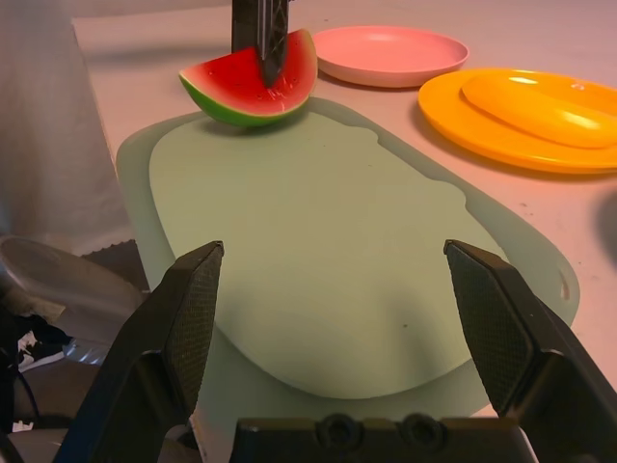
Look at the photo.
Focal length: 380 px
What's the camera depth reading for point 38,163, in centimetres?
The depth is 87 cm.
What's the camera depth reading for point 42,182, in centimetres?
The depth is 90 cm.
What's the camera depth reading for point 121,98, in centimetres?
The depth is 39 cm.
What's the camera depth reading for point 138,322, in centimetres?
The depth is 8 cm.
